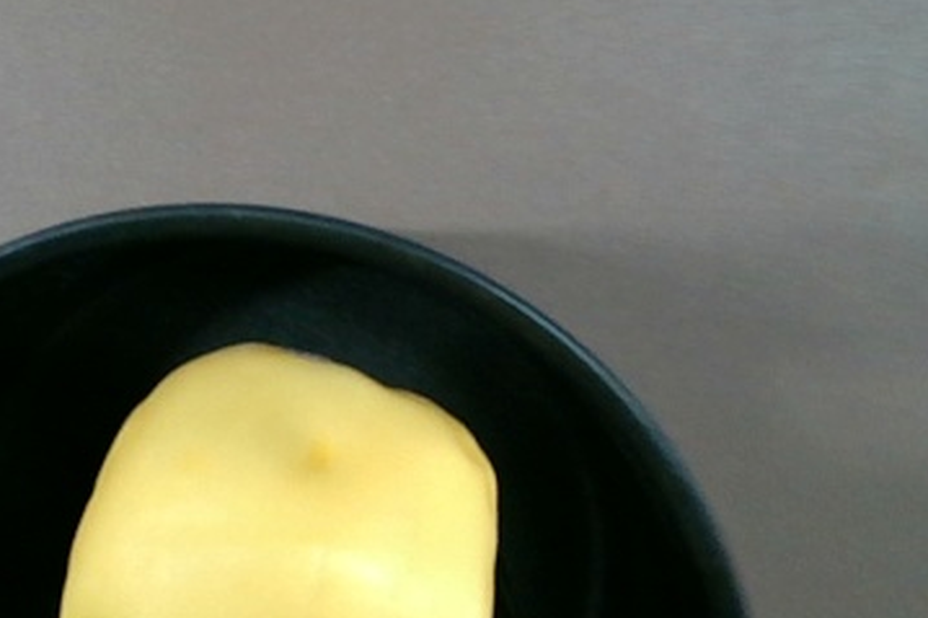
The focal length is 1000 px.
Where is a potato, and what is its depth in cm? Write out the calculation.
Position in the image: (277, 596)
Opposite edges: (63, 593), (495, 593)
Size in the image = 495 - 63 = 432 px
Physical size ~ 5.3 cm
Distance = focal length * physical size / size in the image = 1000 * 5.3 / 432 = 12.3 cm
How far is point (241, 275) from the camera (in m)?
0.230
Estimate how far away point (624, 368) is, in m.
0.236
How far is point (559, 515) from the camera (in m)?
0.226
